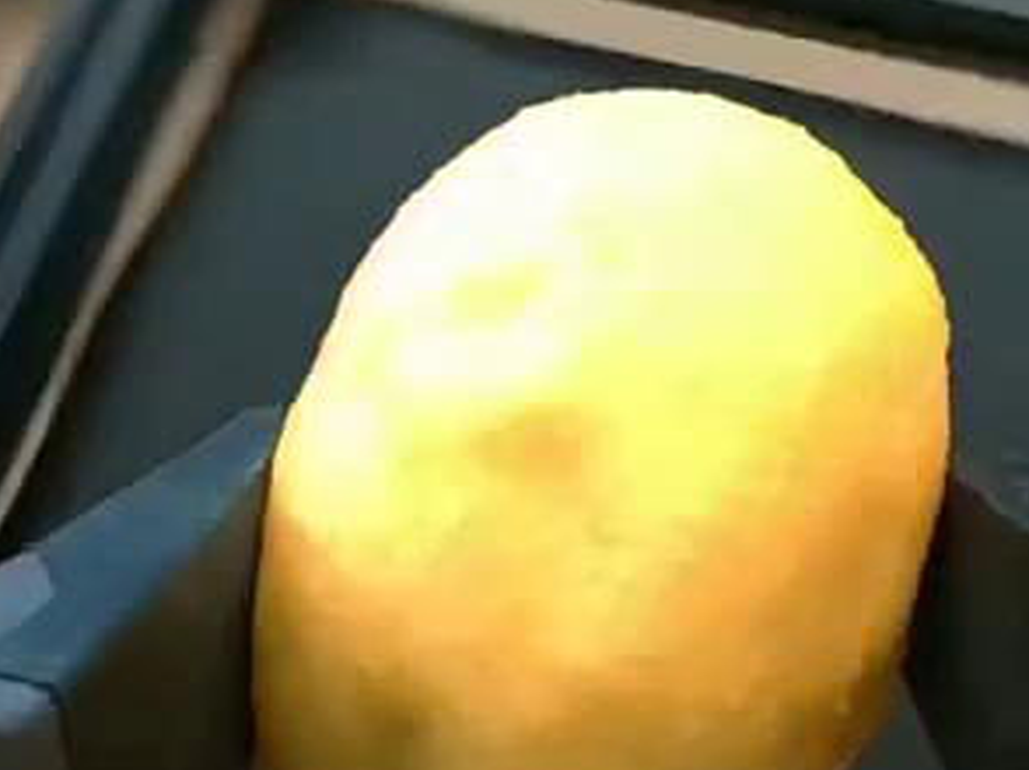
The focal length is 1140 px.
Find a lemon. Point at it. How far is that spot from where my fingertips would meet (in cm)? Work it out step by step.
Where the fingertips would meet: at (583, 457), depth ~ 11.0 cm
Lemon: at (600, 477), depth ~ 7.5 cm
Forward = object depth - fingertip depth = 7.5 - 11.0 = -3.5 cm
Right of the fingertips ~ -0.2 cm
Down from the fingertips ~ -0.5 cm
Straight-line distance = sqrt(forward**2 + right**2 + down**2) = sqrt((-3.5)**2 + (-0.2)**2 + (-0.5)**2) = 3.5 cm
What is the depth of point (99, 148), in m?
0.20
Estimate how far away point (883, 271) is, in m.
0.09
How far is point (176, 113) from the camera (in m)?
0.21
